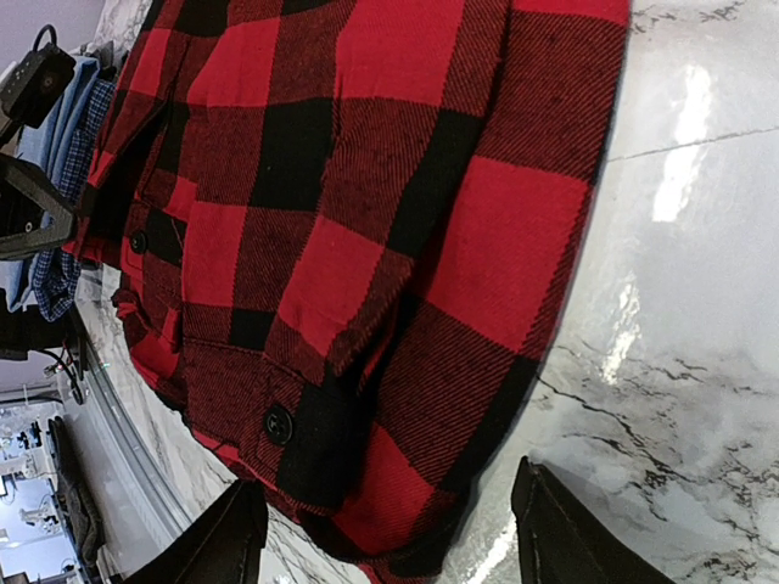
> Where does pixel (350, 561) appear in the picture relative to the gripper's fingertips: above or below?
Below.
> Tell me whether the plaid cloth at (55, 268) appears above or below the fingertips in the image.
Above.
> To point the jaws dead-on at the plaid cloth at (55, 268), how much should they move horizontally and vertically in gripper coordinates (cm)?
29.1 cm to the left, then 2.6 cm down.
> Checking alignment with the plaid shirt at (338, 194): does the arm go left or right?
Left.
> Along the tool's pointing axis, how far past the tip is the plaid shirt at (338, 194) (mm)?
~50 mm.
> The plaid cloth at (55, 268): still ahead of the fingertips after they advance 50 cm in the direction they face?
No.
